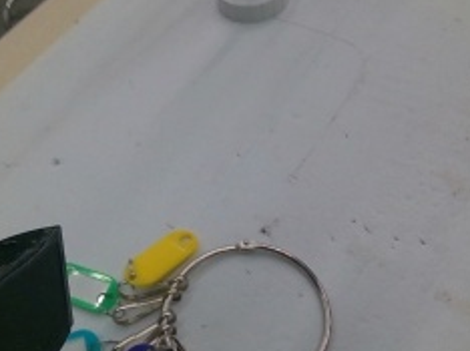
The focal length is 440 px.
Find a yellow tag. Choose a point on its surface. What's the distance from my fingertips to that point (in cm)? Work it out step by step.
Where the fingertips would meet: at (270, 249), depth ~ 11.4 cm
Yellow tag: at (171, 249), depth ~ 25.2 cm
Ahead = object depth - fingertip depth = 25.2 - 11.4 = 13.8 cm
Right of the fingertips ~ -4.5 cm
Down from the fingertips ~ 0.9 cm
Distance = sqrt(ahead**2 + right**2 + down**2) = sqrt(13.8**2 + (-4.5)**2 + 0.9**2) = 14.5 cm
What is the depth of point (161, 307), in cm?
24.0
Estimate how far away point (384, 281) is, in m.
0.236
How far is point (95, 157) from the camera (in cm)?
29.9
